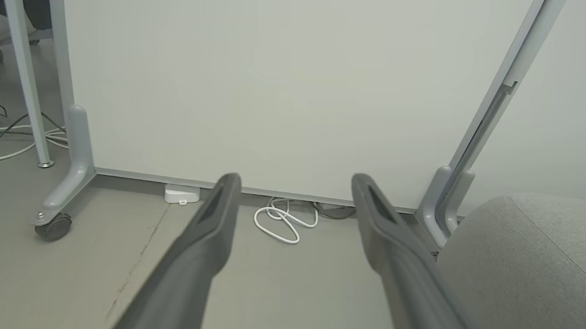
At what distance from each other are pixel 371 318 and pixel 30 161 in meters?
1.016

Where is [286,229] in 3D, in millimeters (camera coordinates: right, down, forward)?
(-17, 181, 830)

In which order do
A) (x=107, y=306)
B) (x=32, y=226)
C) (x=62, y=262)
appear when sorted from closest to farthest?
(x=107, y=306), (x=62, y=262), (x=32, y=226)

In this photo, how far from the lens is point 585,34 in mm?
633

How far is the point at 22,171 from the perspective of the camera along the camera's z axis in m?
0.829

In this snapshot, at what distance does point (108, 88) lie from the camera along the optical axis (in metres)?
0.681

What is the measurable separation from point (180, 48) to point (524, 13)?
76.1 cm

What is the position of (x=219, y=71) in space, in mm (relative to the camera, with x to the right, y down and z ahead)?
(-163, -208, 667)

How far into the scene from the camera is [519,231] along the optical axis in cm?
47.3

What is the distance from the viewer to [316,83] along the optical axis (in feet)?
2.265

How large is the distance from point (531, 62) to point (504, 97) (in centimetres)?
9.8

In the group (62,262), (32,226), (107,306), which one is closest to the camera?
(107,306)

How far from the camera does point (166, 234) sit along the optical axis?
73.8cm

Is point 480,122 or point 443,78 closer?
point 443,78

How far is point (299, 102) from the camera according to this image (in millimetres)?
713

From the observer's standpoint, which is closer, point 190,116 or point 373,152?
point 190,116

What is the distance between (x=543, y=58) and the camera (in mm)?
665

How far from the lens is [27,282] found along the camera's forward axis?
570 millimetres

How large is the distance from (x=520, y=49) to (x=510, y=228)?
453 millimetres

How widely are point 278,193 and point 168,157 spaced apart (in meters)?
0.304

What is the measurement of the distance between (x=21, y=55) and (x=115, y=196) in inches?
16.22

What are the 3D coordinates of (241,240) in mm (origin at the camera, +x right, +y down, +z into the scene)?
(-129, 193, 767)

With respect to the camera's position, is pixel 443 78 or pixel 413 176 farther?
pixel 413 176
